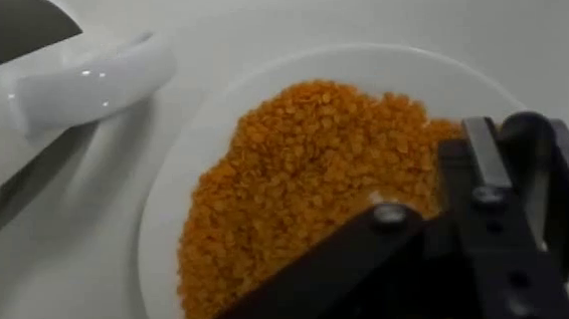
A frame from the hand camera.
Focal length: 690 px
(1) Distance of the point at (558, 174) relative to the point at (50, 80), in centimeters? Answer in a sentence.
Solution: distance from the point at (50, 80) to the point at (558, 174) is roughly 14.9 centimetres
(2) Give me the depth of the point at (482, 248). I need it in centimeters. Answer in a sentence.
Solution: The point at (482, 248) lies at roughly 10.4 centimetres from the camera.
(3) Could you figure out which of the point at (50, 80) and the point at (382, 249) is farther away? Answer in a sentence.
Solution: Of the point at (50, 80) and the point at (382, 249), the one farther from the camera is the point at (50, 80).
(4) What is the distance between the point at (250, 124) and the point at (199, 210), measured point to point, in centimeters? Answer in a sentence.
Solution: The point at (199, 210) lies at a distance from the point at (250, 124) of about 4.5 centimetres.
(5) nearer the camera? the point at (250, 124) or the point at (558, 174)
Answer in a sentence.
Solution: Looking at the point at (250, 124) and the point at (558, 174), the camera sits closer to the point at (558, 174).
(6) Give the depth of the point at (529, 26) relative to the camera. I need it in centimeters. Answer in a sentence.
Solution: From the viewpoint of this photo, the point at (529, 26) is 28.0 centimetres away.
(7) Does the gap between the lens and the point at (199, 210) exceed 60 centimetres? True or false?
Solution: False
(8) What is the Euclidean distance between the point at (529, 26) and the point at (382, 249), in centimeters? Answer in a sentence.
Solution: The 3D distance between the point at (529, 26) and the point at (382, 249) comes to 20.3 centimetres.
